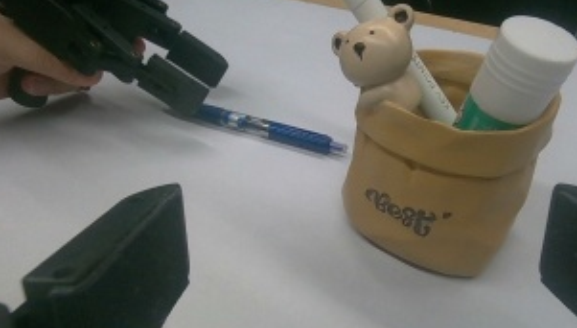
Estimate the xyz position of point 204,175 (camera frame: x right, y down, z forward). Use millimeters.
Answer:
(-50, 7, 258)

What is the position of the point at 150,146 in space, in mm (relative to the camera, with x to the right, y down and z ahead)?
(-92, -11, 289)

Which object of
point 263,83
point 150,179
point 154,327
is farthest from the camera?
point 263,83

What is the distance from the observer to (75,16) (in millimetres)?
251

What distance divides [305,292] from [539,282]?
10.3cm

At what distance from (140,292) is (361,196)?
0.13m

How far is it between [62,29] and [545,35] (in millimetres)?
246

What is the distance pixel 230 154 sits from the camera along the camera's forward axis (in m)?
0.27

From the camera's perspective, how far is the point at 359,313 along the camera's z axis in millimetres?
170

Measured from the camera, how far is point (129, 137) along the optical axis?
0.986ft

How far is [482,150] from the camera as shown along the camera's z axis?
0.452 ft

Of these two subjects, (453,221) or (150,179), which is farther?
(150,179)

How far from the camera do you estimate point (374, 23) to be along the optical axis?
0.15 meters

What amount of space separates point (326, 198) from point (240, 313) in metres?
0.08

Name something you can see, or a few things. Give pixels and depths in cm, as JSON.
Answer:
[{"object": "tan bag-shaped holder", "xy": [436, 206], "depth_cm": 15.8}, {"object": "blue click pen", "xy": [269, 125], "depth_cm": 28.0}, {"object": "white-capped green tube", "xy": [518, 70], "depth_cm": 13.0}]

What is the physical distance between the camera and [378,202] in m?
0.18

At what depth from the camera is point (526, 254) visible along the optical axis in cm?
18.6

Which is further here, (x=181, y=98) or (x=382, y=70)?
(x=181, y=98)
